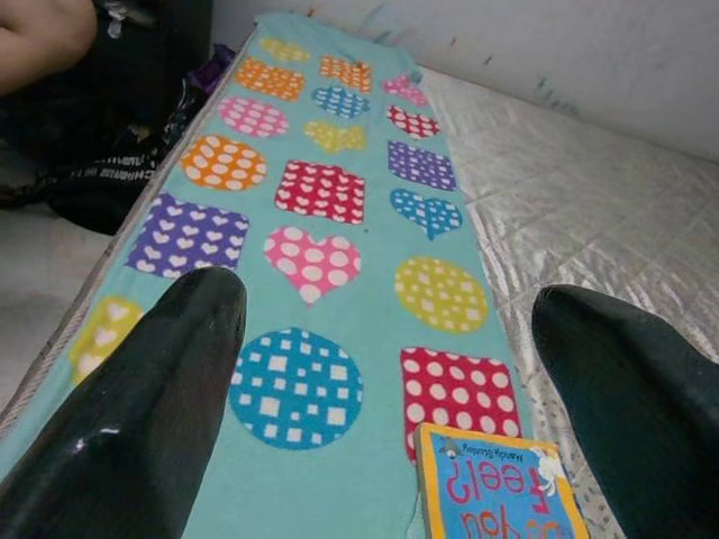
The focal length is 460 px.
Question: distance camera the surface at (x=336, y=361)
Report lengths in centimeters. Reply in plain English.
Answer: The camera is 48.3cm from the surface at (x=336, y=361).

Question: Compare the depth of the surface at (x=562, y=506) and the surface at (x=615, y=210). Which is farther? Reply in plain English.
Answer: The surface at (x=615, y=210) is the more distant one.

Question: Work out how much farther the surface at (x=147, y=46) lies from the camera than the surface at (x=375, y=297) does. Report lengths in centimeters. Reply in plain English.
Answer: Looks like 42.1cm.

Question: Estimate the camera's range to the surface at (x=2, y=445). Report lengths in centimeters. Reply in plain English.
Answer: That's 33.4cm.

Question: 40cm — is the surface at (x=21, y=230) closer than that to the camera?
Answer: No.

